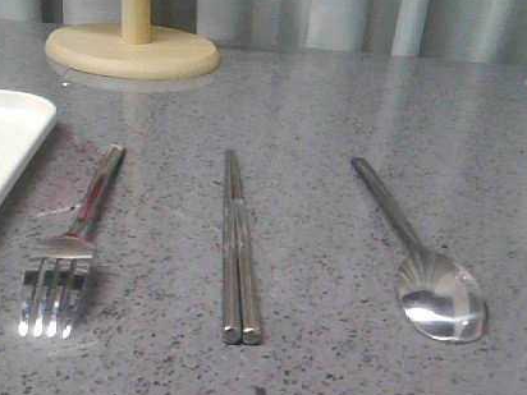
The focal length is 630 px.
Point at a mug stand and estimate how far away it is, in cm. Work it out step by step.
Pixel: (133, 50)
Endpoints: (49, 36), (201, 36)
Span in the image = 201 - 49 = 152 px
True span ~ 13.7 cm
Distance = focal length * true span / span in the image = 630 * 13.7 / 152 = 56.8 cm
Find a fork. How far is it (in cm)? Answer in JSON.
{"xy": [73, 248], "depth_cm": 25.1}
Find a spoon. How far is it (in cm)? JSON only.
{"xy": [424, 266], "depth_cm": 29.1}
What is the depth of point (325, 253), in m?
0.29
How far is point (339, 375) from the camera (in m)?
0.22
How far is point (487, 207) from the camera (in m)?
0.36
